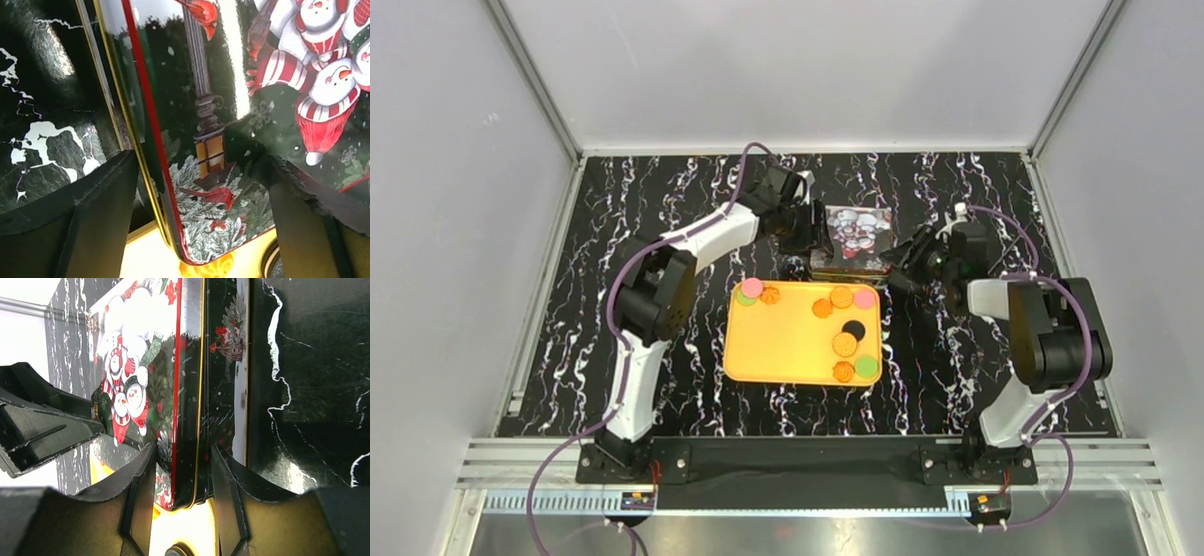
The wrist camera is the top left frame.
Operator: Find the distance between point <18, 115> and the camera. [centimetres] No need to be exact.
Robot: 16 centimetres
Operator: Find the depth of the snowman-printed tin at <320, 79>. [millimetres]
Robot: 144 millimetres
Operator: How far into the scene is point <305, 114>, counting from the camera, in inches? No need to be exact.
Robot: 6 inches
